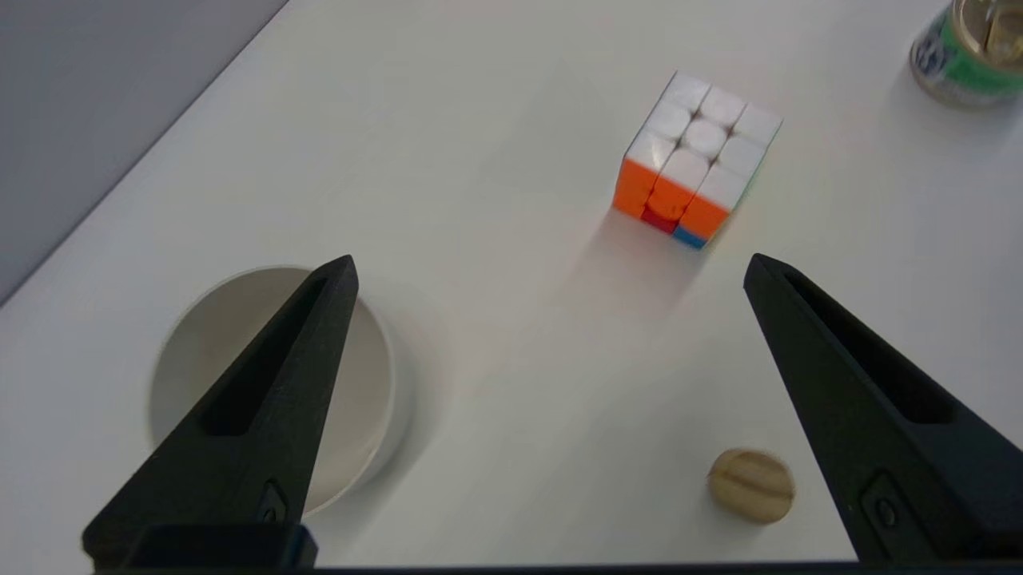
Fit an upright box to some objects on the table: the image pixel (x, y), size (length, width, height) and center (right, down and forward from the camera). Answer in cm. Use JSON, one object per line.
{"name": "rubik's cube", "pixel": [698, 152], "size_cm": [5.9, 5.5, 5.7], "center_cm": [9.1, -6.0, 26.5]}

